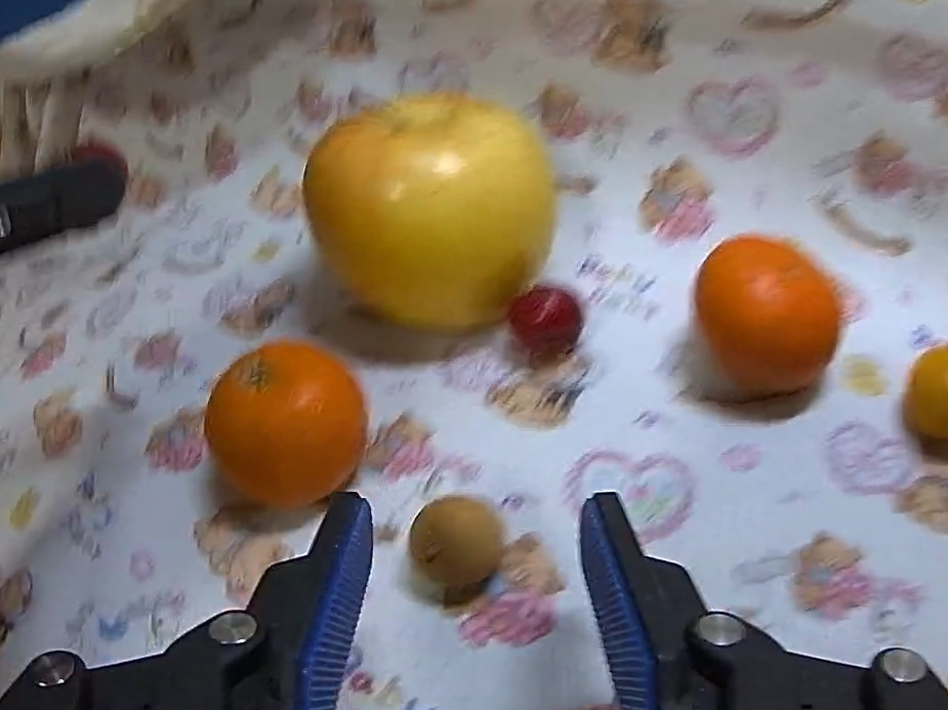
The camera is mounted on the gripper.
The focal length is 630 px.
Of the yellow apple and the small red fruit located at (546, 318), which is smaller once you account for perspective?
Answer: The small red fruit
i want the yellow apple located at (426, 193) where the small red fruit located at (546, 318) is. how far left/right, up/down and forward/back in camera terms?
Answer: Right 37 millimeters, then down 37 millimeters, then forward 13 millimeters
